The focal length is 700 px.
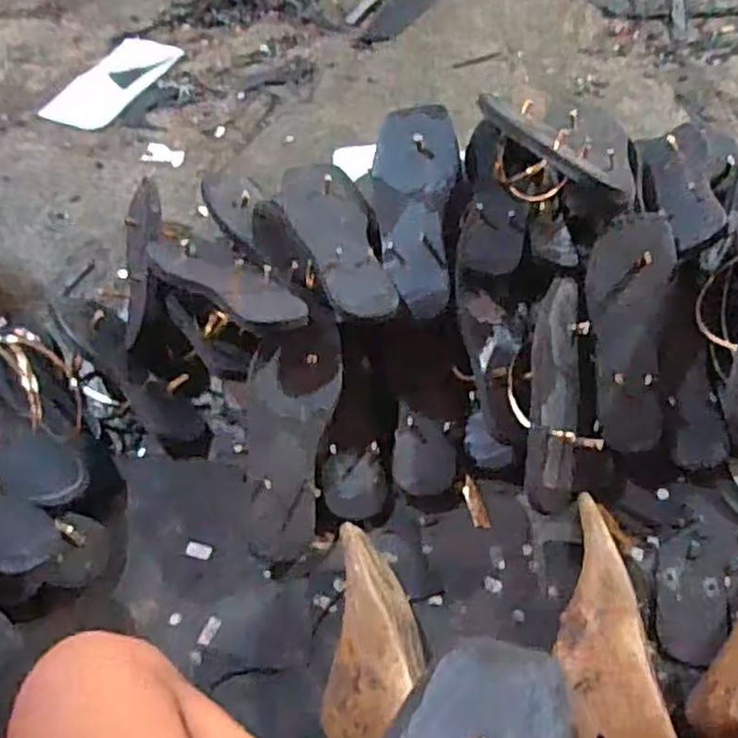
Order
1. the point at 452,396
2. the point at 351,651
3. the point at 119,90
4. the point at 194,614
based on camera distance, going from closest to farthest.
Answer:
the point at 351,651, the point at 194,614, the point at 452,396, the point at 119,90

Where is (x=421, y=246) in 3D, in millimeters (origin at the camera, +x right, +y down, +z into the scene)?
(56, -127, 730)

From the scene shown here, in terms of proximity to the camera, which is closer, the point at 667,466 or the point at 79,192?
the point at 667,466

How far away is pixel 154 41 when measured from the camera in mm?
1251

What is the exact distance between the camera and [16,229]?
1.00 meters

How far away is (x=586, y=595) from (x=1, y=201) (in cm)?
93.8

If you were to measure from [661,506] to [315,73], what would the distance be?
2.861ft

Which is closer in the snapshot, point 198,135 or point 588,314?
point 588,314

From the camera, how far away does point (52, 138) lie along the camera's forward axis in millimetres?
1106

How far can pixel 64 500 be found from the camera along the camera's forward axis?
0.68 metres

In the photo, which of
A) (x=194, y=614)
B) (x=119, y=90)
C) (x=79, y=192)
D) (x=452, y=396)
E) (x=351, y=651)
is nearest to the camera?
(x=351, y=651)

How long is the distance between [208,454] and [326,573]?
19.7 centimetres

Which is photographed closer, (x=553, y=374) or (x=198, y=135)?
(x=553, y=374)

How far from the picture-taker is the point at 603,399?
689 mm

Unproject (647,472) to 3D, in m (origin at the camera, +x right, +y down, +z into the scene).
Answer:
(0.284, 0.105, 0.690)

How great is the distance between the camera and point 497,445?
0.71 meters

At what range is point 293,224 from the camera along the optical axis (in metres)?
0.75

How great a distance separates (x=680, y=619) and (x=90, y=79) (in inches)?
46.11

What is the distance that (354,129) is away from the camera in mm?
1076

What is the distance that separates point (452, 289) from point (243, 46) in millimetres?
749

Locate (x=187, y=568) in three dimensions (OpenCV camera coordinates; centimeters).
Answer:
(-17.4, 19.4, 69.1)

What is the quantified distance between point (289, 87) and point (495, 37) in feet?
1.17

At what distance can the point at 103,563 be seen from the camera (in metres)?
0.67
